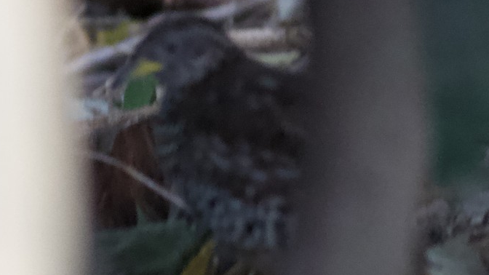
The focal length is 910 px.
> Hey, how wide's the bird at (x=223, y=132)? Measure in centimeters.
~7.8cm
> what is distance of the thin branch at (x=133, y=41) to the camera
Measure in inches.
~17.4in
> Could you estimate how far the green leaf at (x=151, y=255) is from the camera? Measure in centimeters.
~44.9cm
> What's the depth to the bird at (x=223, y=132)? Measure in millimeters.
~466mm
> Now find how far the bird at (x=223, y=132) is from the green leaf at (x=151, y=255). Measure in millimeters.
~73mm
